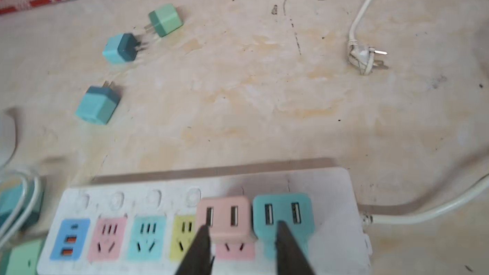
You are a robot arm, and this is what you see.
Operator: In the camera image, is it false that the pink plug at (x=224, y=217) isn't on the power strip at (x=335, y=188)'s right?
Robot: no
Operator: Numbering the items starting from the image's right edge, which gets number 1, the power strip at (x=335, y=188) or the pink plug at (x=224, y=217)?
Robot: the power strip
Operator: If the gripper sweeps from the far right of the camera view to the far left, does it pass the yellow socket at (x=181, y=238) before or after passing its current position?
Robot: after
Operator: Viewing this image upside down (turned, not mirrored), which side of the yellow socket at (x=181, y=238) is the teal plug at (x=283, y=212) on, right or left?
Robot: left
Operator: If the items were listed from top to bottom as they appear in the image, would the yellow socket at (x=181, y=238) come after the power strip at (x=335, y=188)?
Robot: yes
